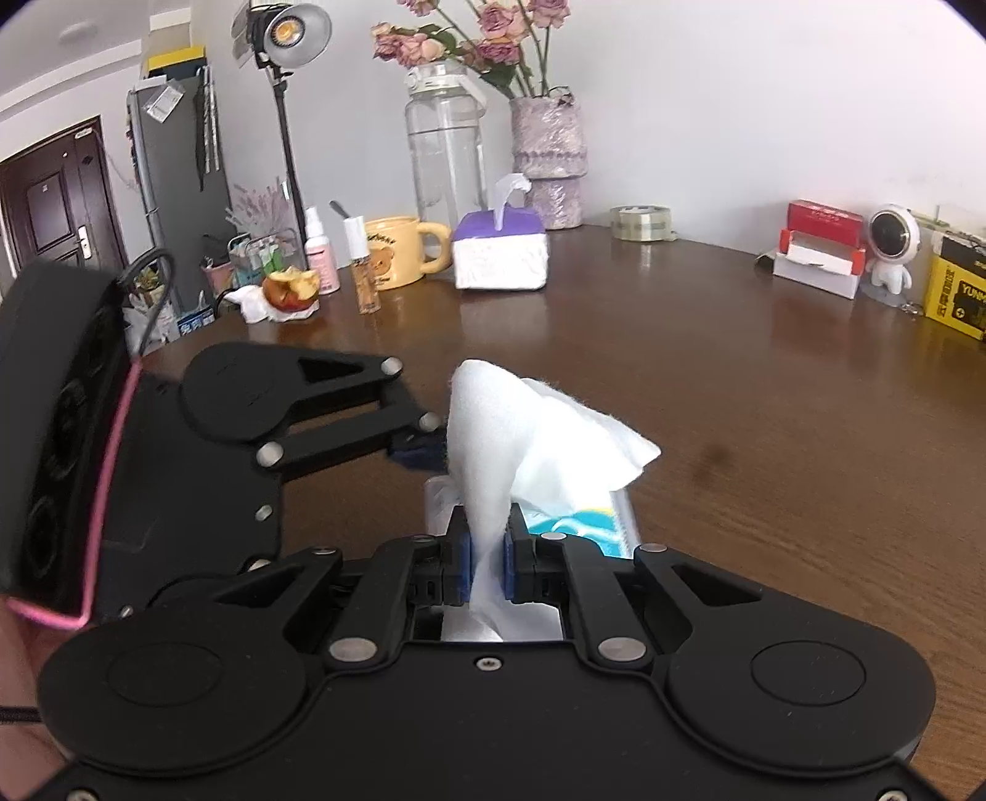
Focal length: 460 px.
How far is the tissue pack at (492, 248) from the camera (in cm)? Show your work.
True size: about 10.3 cm
Endpoints: (453, 248), (548, 248)
Size in pixels = 548 - 453 = 95 px
Distance from the camera = focal length * true size / size in pixels = 460 * 10.3 / 95 = 49.9 cm
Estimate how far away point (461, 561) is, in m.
0.093
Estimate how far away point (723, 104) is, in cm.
54.1
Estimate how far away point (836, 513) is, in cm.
19.0
